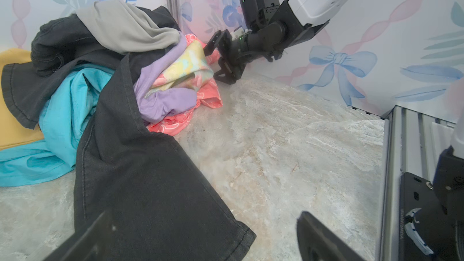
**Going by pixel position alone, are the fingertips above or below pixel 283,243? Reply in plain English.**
In the image, the fingertips are above pixel 283,243.

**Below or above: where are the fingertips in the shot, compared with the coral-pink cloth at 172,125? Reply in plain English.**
The fingertips appear below the coral-pink cloth at 172,125 in the shot.

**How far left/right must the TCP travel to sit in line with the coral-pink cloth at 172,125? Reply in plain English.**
To line the gripper up with the coral-pink cloth at 172,125, it needs to move 2.4in left.

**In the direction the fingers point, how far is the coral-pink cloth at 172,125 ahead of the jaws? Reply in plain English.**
The gripper's remaining advance to be level with the coral-pink cloth at 172,125 is 11.2in.

